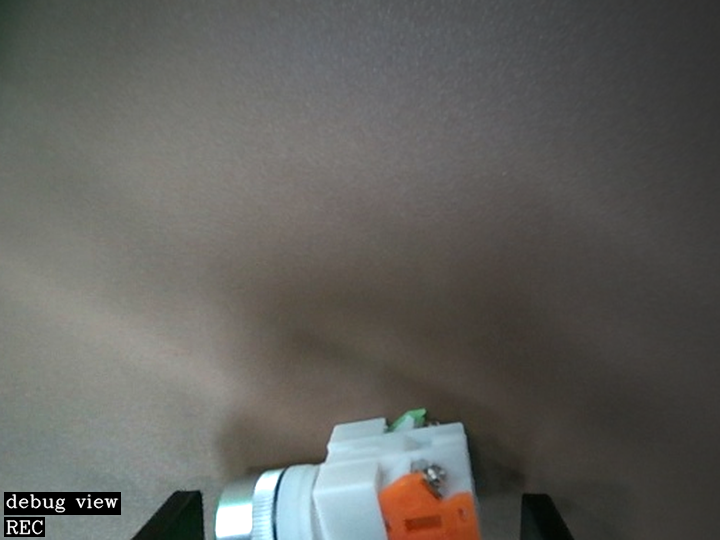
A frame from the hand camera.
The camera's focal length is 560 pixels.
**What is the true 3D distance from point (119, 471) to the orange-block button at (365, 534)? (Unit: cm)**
Point (119, 471) and the orange-block button at (365, 534) are 8 centimeters apart.

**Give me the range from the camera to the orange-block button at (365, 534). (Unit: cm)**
By my estimate, the orange-block button at (365, 534) is 12 centimeters from the camera.

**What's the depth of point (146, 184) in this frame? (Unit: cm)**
Point (146, 184) lies at roughly 14 centimeters from the camera.

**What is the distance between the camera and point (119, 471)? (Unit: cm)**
The depth of point (119, 471) is 16 centimeters.

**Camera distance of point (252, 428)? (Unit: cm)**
The distance between the lens and point (252, 428) is 15 centimeters.

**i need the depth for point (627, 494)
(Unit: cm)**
From the viewpoint of this photo, point (627, 494) is 14 centimeters away.

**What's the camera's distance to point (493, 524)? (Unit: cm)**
Point (493, 524) sits 15 centimeters from the camera.

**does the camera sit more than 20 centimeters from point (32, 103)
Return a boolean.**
False

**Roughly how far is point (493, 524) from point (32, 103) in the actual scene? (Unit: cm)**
distance from point (493, 524) to point (32, 103) is roughly 16 centimeters

